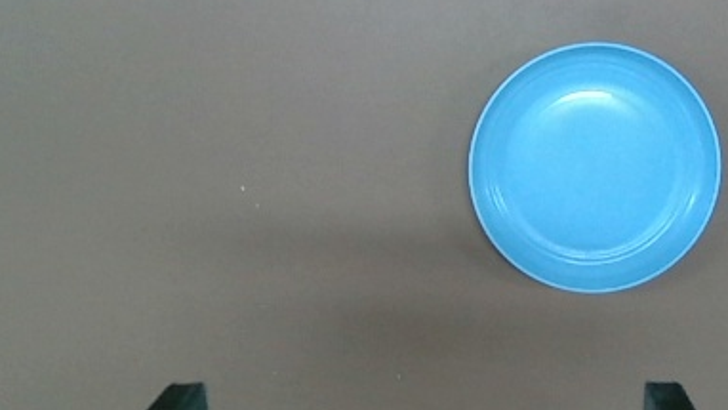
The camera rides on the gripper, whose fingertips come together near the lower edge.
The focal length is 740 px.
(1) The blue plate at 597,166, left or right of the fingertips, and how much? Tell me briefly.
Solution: For the blue plate at 597,166: 10.8 cm to the right.
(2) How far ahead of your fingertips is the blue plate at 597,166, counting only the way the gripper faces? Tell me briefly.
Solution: 43.0 cm in the pointing direction.
